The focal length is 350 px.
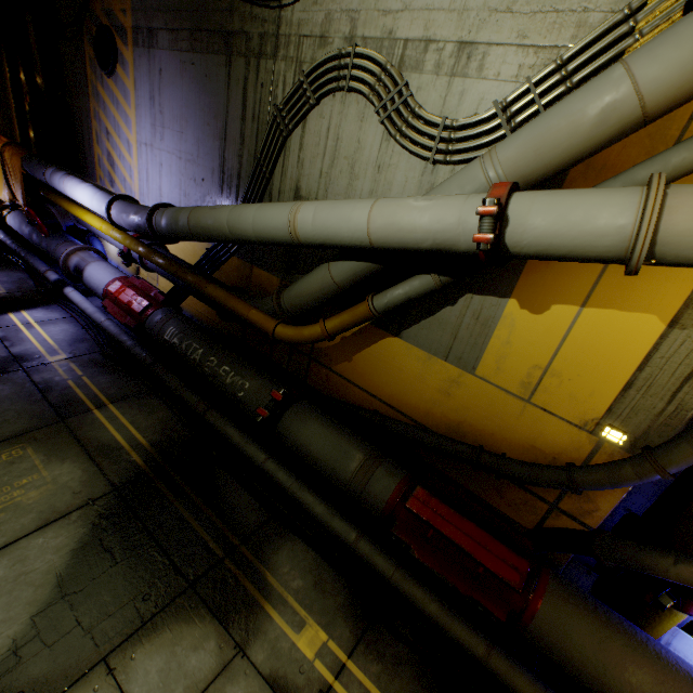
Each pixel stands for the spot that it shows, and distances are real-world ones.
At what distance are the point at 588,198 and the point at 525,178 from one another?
2.37 ft

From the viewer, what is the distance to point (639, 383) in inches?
131

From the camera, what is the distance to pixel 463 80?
3.55 metres

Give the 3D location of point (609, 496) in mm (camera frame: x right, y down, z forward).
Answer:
(2827, 1615, 3730)

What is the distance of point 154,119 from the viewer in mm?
6746

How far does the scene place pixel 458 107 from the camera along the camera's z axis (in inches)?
143

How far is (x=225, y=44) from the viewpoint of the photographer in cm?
525

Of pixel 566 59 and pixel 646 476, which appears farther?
pixel 646 476

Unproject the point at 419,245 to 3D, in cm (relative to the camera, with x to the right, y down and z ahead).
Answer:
(65, -90, 306)

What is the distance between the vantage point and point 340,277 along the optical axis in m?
4.19

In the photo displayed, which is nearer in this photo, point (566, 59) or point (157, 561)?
point (566, 59)

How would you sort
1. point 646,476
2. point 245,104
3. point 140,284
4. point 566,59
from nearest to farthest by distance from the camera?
point 566,59 → point 646,476 → point 245,104 → point 140,284

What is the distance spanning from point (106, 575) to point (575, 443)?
4919 mm

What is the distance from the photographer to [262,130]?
5.25 m

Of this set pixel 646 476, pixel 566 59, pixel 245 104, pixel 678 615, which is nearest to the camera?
pixel 566 59

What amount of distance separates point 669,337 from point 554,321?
905 mm

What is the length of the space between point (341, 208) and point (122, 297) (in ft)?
17.6

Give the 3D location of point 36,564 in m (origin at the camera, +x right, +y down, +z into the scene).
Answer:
(-2.88, 2.02, 3.21)

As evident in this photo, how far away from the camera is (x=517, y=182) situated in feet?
8.83

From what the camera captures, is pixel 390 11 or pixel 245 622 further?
pixel 390 11

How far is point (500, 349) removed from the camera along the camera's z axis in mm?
4004

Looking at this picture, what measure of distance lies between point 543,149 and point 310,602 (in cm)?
458

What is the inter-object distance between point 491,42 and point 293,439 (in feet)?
15.9
